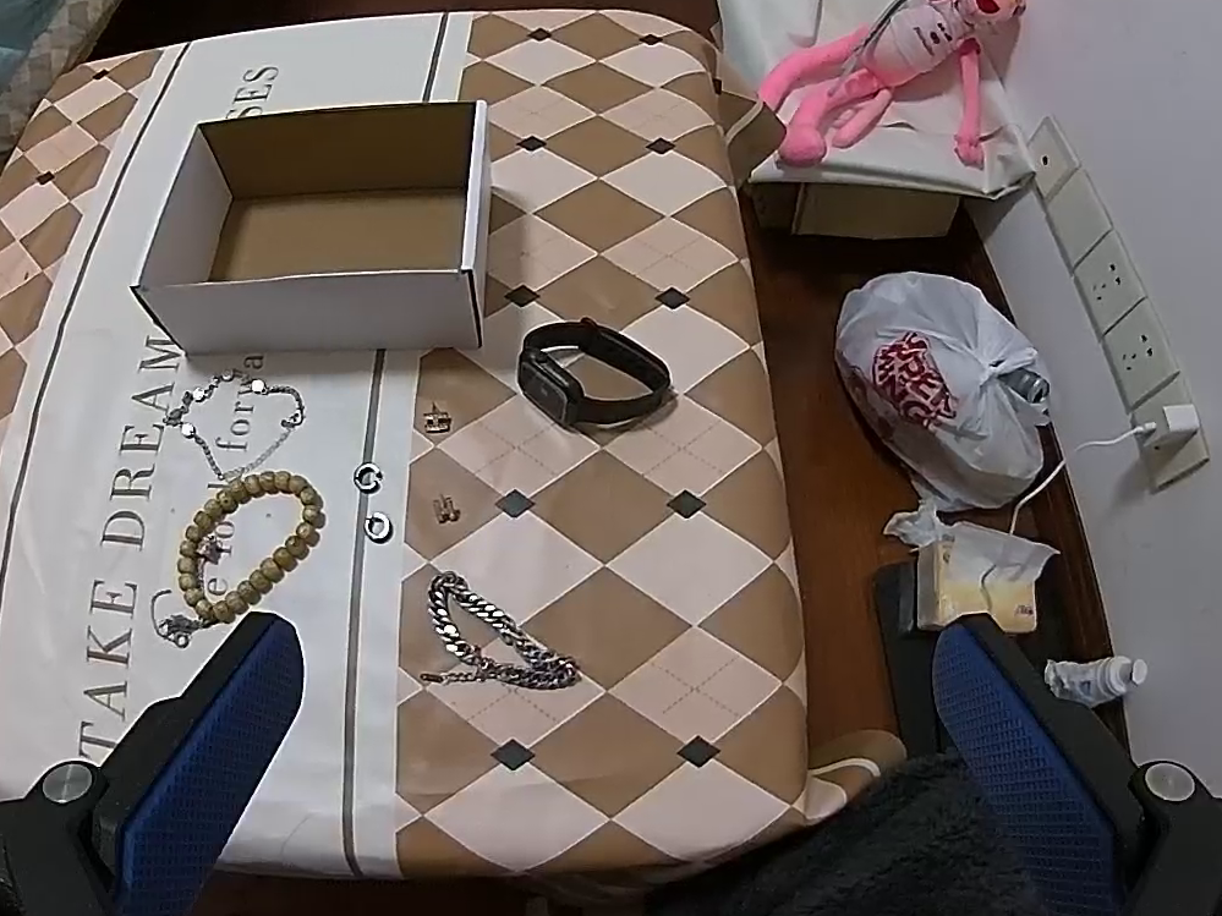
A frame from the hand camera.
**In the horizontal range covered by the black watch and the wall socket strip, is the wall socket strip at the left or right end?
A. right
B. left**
A

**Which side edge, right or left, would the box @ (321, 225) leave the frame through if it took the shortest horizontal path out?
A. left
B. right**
A

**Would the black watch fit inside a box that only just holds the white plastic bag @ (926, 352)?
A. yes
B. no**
A

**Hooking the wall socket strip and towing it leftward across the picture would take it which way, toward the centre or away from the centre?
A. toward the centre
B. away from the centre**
A

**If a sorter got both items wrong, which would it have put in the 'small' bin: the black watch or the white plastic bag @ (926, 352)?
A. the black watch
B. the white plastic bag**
B

